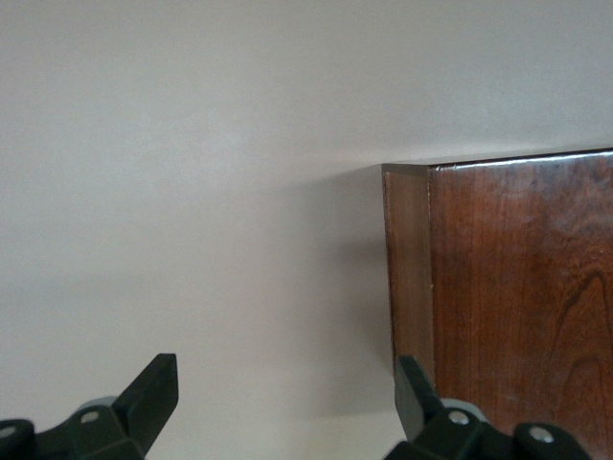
Which one is farther, camera-wise: the spot at pixel (344,195) or the wooden box near (517,287)?
=> The spot at pixel (344,195) is the farther one.
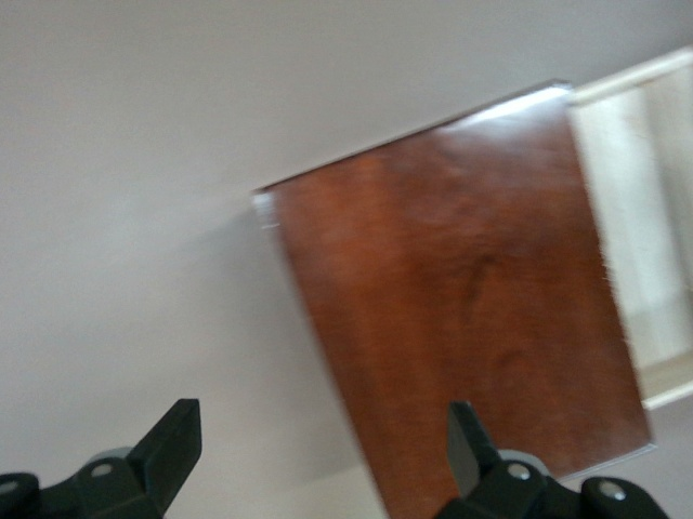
Which one is farther, camera-wise: the spot at pixel (112,220) or the spot at pixel (443,321)?
=> The spot at pixel (112,220) is the farther one.
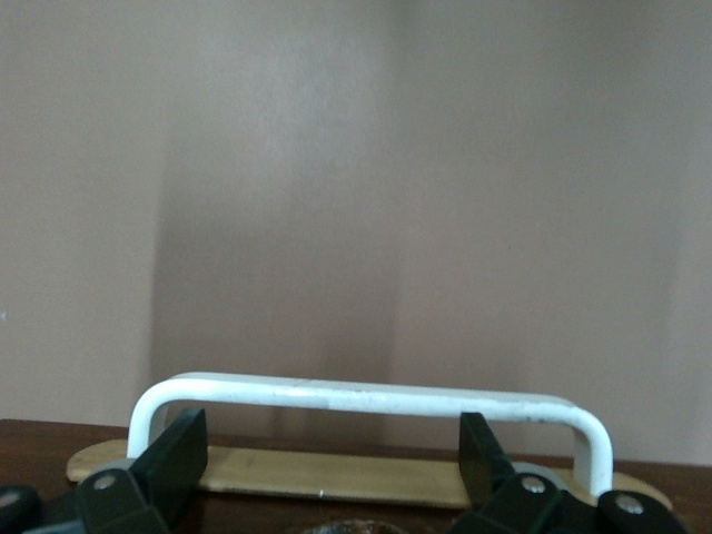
Which one is farther, camera-wise: the spot at pixel (38,241) or the white U-shaped bar handle near (368,395)?
=> The spot at pixel (38,241) is the farther one.
